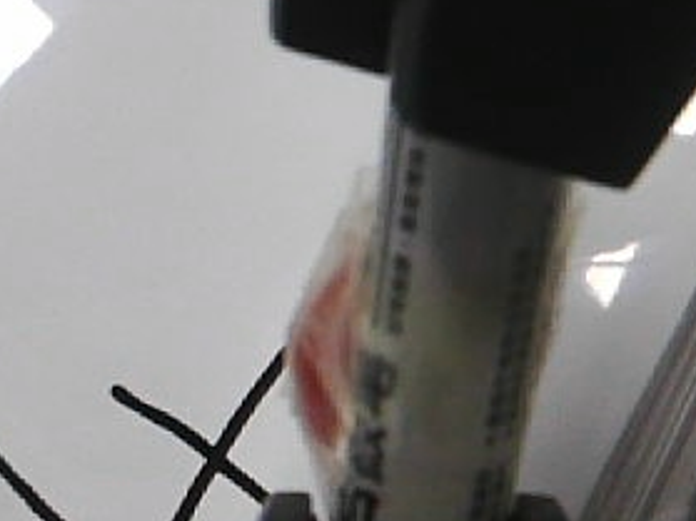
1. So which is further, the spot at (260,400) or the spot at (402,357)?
That's the spot at (260,400).
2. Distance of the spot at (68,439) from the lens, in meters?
Somewhere near 0.220 m.
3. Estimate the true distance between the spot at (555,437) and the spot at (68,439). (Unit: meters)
Around 0.092 m.
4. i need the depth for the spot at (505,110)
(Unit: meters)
Around 0.085 m.
